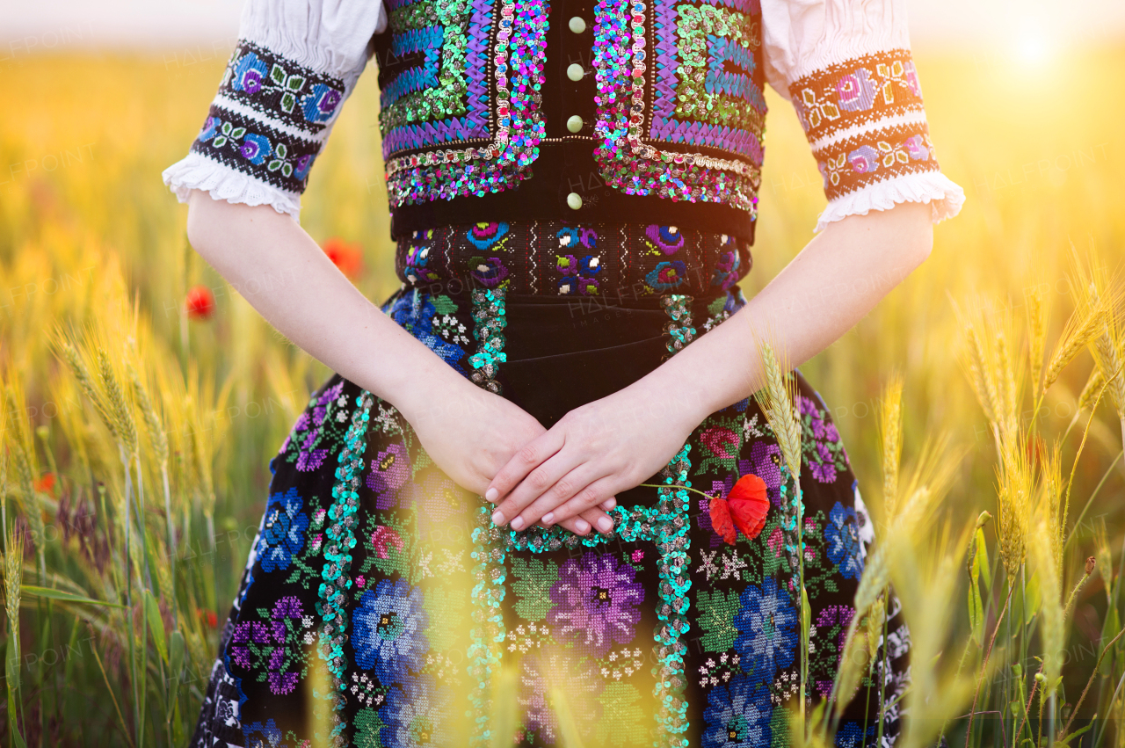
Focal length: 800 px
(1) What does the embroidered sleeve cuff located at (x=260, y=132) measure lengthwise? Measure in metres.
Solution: 0.134
